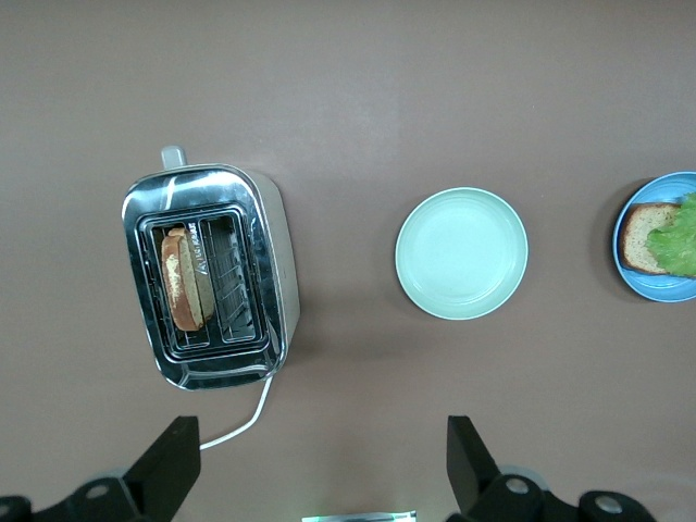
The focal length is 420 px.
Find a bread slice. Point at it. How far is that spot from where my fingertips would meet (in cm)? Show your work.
Where the fingertips would meet: pixel (324, 425), depth ~ 16.4 cm
Bread slice: pixel (644, 218), depth ~ 62.1 cm
Forward = object depth - fingertip depth = 62.1 - 16.4 = 45.7 cm
Right of the fingertips ~ 44.6 cm
Down from the fingertips ~ -13.3 cm
Distance = sqrt(forward**2 + right**2 + down**2) = sqrt(45.7**2 + 44.6**2 + (-13.3)**2) = 65.2 cm
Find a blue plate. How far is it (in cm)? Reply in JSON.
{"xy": [668, 189], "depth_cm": 63.0}
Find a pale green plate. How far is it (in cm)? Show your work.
Pixel: (462, 249)
Edges: (462, 187), (462, 319)
Size in the image = 319 - 187 = 132 px
True size ~ 19.8 cm
Depth = focal length * true size / size in the image = 420 * 19.8 / 132 = 63.0 cm
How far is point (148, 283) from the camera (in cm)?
45.3
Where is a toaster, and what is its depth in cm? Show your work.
Pixel: (228, 207)
Edges: (194, 166), (235, 385)
Size in the image = sqrt((235 - 194)**2 + (385 - 166)**2) = 223 px
True size ~ 24.5 cm
Depth = focal length * true size / size in the image = 420 * 24.5 / 223 = 46.1 cm
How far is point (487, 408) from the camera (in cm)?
69.0
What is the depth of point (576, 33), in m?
0.593
